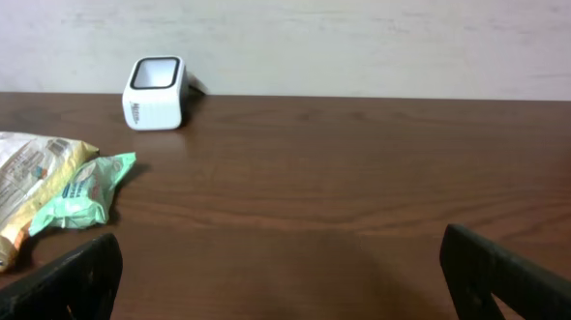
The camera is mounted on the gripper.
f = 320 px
the white barcode scanner L/R = Left
the green packet depth = 12.0 inches
the white barcode scanner distance from viewpoint = 18.7 inches
the green packet L-R distance from jaws = Left 7.7 inches
